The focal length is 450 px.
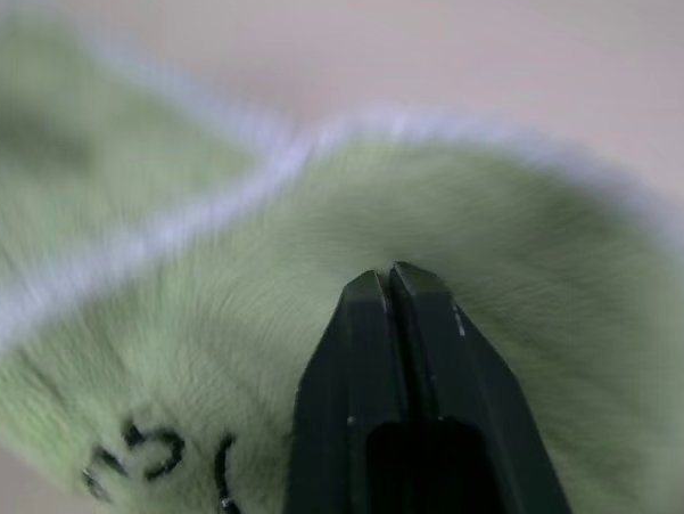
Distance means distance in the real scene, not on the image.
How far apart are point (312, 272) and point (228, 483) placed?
0.145 ft

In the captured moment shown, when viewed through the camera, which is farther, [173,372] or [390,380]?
[173,372]

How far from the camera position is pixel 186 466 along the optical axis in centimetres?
8.0

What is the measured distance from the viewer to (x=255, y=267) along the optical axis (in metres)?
0.101

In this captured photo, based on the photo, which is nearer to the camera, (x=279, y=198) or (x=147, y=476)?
(x=147, y=476)

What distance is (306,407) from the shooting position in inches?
2.40

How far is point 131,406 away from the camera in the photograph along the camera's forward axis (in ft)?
0.279

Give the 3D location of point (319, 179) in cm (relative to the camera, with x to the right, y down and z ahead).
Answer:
(-0.5, -1.9, 10.9)

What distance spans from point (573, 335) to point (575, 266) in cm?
1.5

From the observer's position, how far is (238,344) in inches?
3.59

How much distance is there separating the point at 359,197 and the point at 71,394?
0.073 m

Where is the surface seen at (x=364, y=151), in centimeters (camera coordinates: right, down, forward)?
(0.6, -2.6, 11.0)

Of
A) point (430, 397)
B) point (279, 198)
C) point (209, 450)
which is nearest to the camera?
point (430, 397)

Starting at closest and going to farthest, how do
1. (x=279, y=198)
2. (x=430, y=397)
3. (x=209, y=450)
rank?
(x=430, y=397) → (x=209, y=450) → (x=279, y=198)

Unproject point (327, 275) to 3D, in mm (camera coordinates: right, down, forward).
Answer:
(-3, 4, 99)

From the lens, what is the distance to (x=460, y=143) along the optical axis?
10.8cm

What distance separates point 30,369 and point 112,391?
18mm

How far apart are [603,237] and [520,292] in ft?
0.071

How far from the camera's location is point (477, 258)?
3.83 inches

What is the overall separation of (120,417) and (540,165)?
3.99 inches

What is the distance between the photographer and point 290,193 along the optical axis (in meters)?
0.108

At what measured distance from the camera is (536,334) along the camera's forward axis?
3.48 inches
